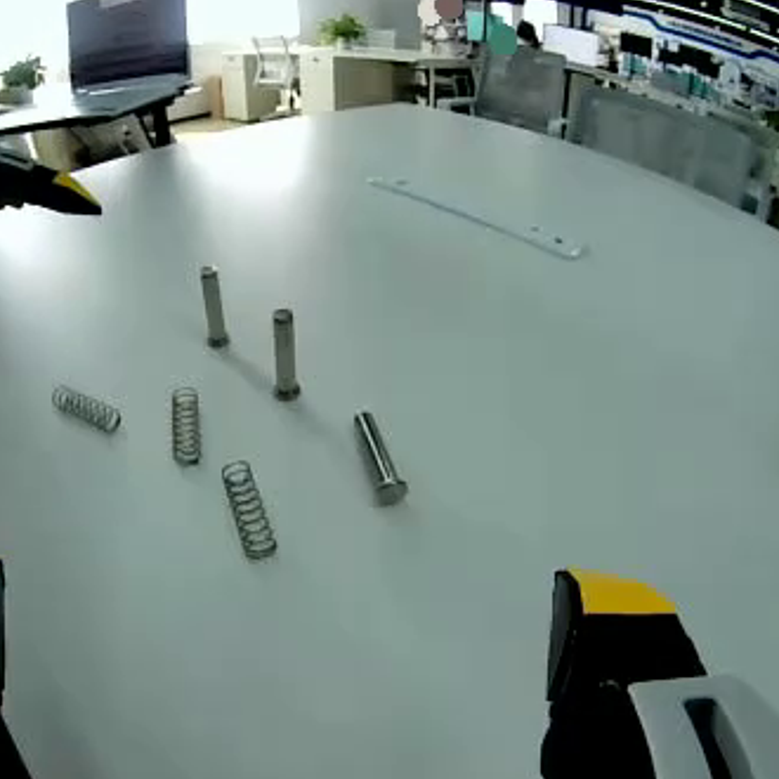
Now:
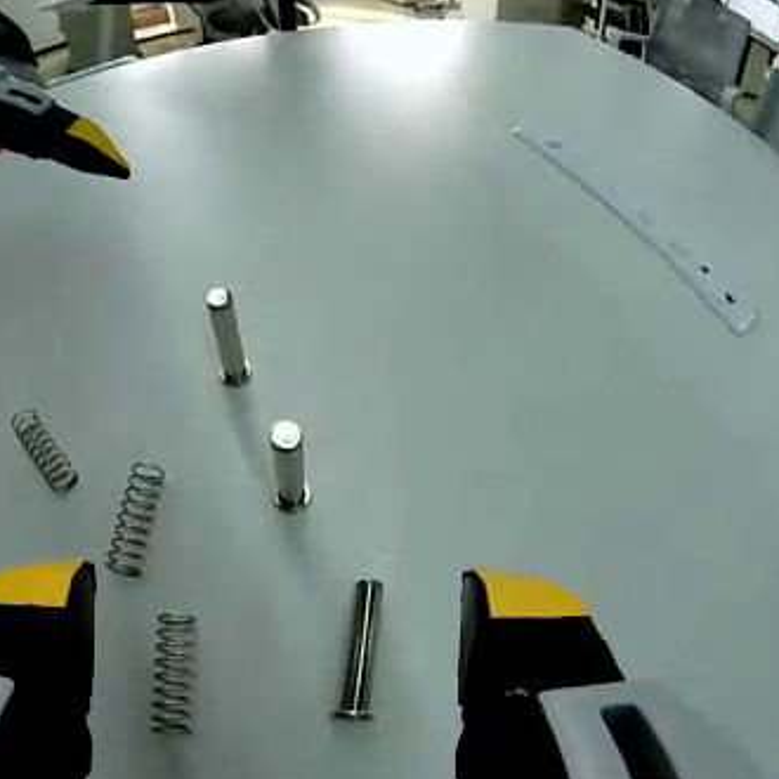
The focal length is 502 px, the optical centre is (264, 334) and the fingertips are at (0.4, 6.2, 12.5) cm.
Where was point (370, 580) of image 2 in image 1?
[362, 414]
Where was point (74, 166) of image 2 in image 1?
[56, 209]
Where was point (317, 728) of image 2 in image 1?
[362, 512]
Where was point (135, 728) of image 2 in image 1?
[228, 560]
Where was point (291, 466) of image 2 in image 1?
[287, 355]
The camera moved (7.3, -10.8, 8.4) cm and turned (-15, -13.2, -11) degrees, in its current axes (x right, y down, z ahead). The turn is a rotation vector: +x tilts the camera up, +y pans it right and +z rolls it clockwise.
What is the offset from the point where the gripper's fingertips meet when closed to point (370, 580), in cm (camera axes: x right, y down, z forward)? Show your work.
Same point in image 1: (362, 414)
Lens distortion: too large to triangulate
Estimated depth: about 18.3 cm
Right of the camera: about 4.3 cm
Down from the camera: about 10.0 cm
Offset = (right, down, depth) - fingertips = (4.3, 10.0, 18.3) - (0.4, 6.2, 12.5) = (3.9, 3.8, 5.8) cm
Would closing now pinch that exact spot? no
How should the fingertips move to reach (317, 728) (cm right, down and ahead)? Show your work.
Same point in image 1: (362, 512)
Lens distortion: too large to triangulate
Estimated depth: about 14.8 cm
Right of the camera: about 2.0 cm
Down from the camera: about 15.1 cm
Offset = (right, down, depth) - fingertips = (2.0, 15.1, 14.8) - (0.4, 6.2, 12.5) = (1.6, 8.9, 2.3) cm
Would closing now pinch that exact spot? no
